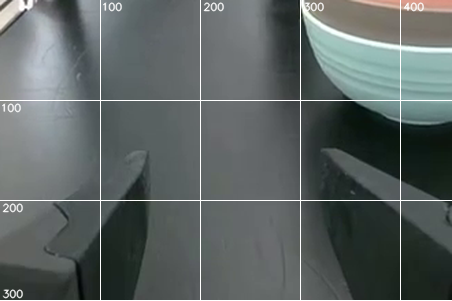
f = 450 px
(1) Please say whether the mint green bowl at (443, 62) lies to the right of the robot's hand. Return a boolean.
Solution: True
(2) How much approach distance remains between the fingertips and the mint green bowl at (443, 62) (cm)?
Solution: 11.0 cm.
